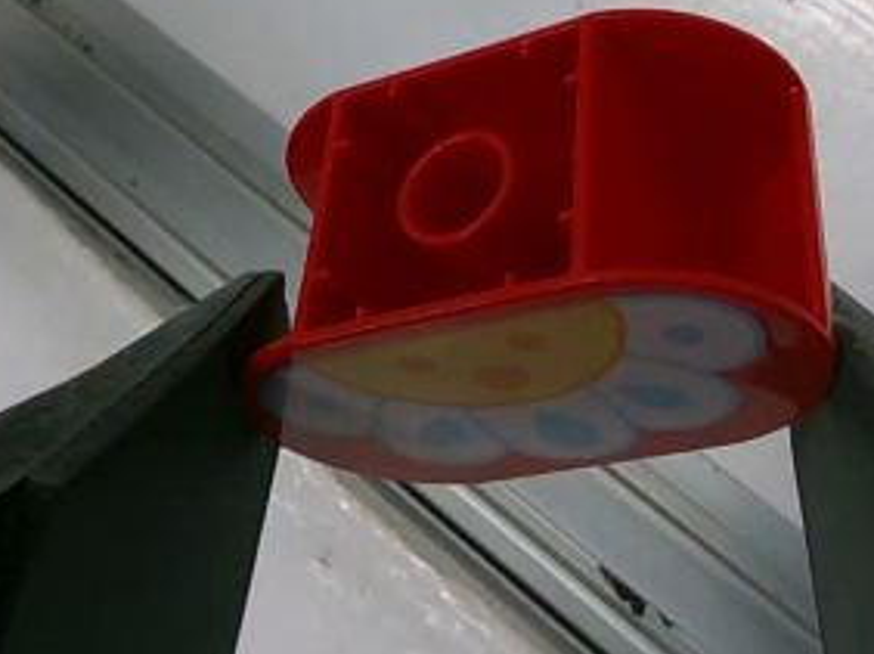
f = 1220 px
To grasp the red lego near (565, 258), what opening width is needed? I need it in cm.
5.1 cm.

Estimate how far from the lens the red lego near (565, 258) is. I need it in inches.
4.5 in.

